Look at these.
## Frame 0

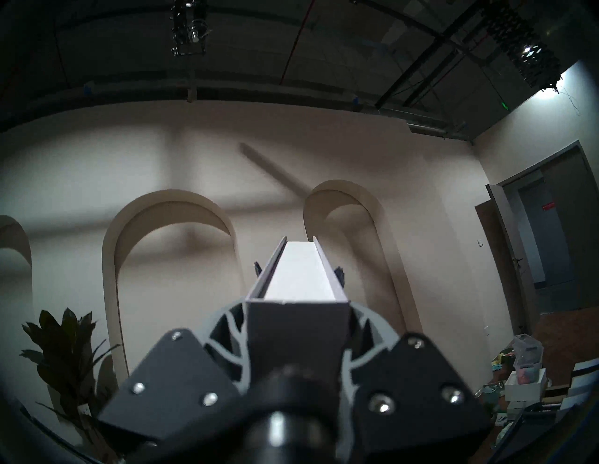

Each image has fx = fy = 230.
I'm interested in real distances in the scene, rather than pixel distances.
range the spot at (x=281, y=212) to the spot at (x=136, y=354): 4 ft
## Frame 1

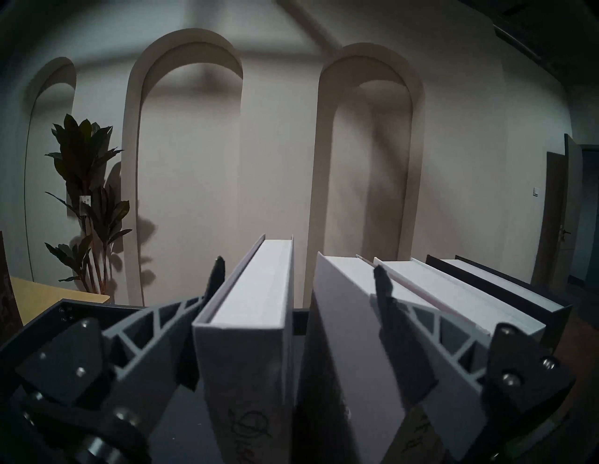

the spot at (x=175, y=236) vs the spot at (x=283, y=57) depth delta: 1 ft
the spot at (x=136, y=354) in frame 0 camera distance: 4 ft
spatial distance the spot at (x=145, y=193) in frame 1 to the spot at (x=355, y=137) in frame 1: 5 ft
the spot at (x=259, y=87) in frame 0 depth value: 6 ft
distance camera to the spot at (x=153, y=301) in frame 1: 6 ft
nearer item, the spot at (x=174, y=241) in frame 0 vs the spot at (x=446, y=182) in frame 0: The spot at (x=174, y=241) in frame 0
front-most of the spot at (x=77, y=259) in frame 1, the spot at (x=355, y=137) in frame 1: The spot at (x=77, y=259) in frame 1
